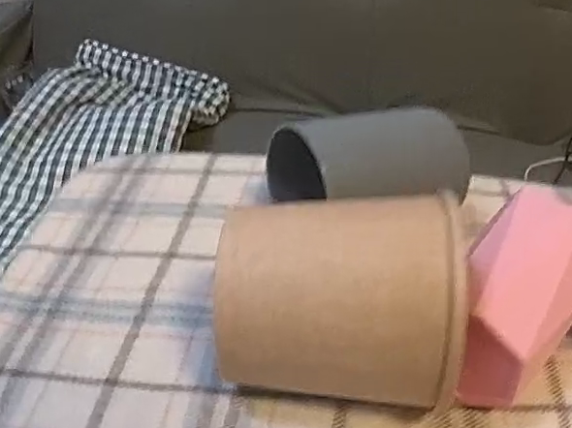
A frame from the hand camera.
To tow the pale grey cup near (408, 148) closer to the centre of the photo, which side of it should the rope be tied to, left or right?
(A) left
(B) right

A

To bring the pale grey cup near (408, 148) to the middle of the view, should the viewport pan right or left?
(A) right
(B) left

A

